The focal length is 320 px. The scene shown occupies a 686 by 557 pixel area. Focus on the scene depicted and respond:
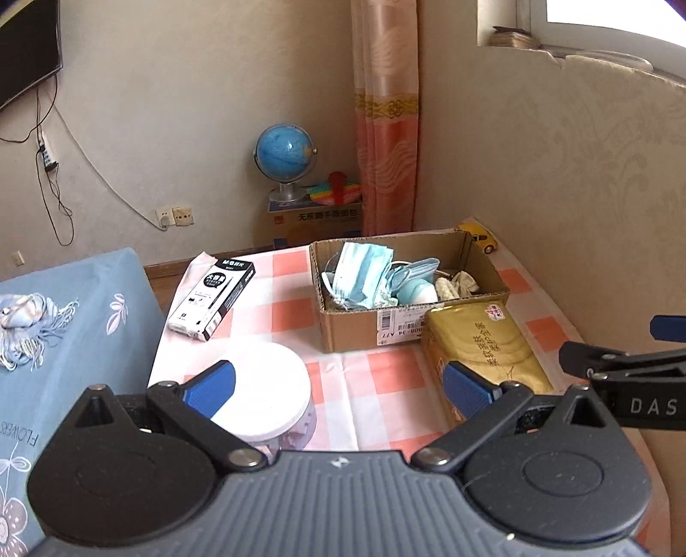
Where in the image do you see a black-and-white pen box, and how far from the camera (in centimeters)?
(214, 300), 42.1 centimeters

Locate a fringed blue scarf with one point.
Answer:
(25, 317)

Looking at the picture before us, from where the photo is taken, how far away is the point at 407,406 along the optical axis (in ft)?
1.010

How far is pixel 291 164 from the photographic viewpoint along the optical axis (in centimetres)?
101.5

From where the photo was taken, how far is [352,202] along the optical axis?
3.548 feet

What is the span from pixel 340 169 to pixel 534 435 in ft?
4.278

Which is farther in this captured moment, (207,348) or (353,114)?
(353,114)

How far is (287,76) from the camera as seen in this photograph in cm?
97.9

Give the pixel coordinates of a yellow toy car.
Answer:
[480,242]

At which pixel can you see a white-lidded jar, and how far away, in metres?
[266,385], 0.258 metres

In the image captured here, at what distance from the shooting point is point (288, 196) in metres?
1.149

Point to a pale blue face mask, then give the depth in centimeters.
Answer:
[360,274], 35.1 centimeters

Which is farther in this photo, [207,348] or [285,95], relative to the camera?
[285,95]

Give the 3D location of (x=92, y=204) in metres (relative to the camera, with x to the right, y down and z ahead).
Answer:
(-1.117, -0.378, 1.087)

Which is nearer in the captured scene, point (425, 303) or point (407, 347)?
point (425, 303)

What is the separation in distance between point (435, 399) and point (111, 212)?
1473 mm

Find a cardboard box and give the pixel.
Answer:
(351, 330)

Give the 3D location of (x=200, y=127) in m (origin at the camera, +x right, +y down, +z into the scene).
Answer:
(-0.532, -0.615, 1.031)

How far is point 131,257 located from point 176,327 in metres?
0.515

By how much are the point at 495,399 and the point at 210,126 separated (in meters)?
1.275

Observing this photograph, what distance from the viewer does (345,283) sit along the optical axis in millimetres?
346

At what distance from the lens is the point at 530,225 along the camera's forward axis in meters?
0.452

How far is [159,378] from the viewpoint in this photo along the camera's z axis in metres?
0.339
